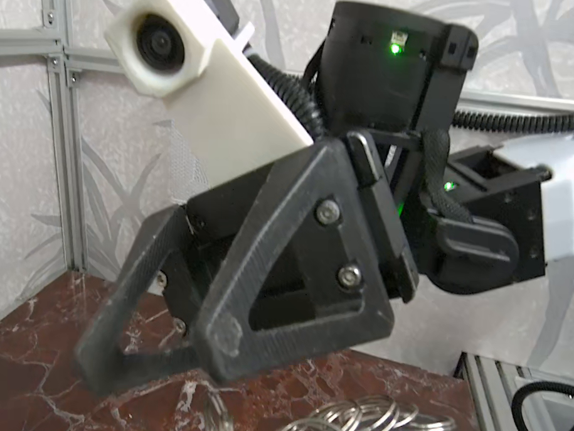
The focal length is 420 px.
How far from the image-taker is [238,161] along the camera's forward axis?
6.78 inches

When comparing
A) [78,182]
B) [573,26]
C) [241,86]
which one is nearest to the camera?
[241,86]

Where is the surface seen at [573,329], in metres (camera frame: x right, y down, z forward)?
(0.412, 0.159, 0.686)

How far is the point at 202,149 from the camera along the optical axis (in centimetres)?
17.4

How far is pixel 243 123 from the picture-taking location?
16.6 cm

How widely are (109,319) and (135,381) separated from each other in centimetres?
2.1

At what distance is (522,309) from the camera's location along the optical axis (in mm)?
689

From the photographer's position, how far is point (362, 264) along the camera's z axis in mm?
148

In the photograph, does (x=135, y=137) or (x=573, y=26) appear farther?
(x=135, y=137)

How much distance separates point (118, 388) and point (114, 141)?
680mm

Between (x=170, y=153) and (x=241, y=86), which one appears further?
(x=170, y=153)

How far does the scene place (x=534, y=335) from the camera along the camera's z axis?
0.700 meters

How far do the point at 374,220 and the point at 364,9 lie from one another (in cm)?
10.5

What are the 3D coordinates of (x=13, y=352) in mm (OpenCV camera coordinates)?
(-394, 184, 549)

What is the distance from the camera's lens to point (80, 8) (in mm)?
662

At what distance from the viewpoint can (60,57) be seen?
2.177ft

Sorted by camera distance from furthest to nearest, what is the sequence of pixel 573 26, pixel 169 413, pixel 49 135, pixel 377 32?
1. pixel 49 135
2. pixel 573 26
3. pixel 169 413
4. pixel 377 32

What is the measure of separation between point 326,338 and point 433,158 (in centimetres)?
13.3

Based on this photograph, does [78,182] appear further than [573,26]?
Yes

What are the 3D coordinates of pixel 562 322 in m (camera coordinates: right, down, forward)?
(0.397, 0.149, 0.685)

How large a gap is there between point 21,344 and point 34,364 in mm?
52

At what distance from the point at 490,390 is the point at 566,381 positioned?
137 mm

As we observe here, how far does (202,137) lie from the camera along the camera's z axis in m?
0.171
